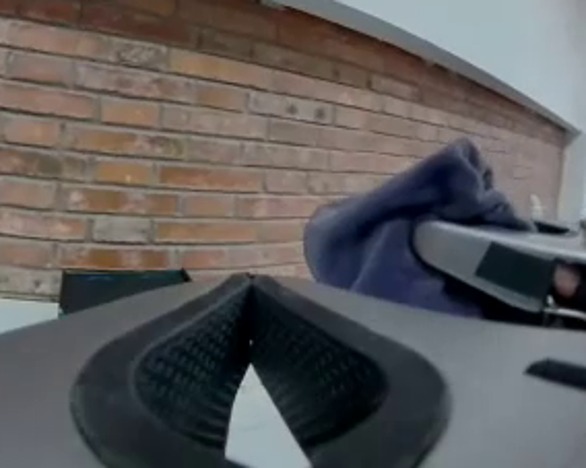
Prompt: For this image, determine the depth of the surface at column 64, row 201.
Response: 49.7cm

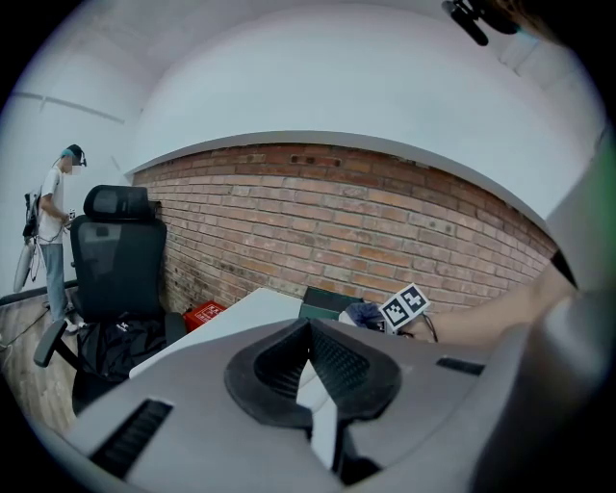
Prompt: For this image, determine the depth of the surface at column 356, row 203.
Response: 56.5cm

